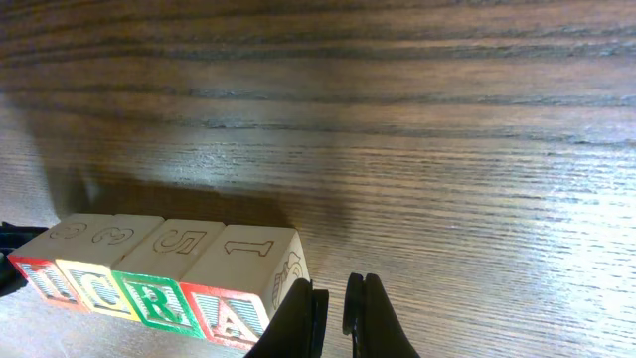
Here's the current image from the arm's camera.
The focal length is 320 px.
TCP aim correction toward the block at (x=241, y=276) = left: 2.2 cm; up: 0.2 cm
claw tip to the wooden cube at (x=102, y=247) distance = 8.6 cm
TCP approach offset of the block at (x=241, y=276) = 0.6 cm
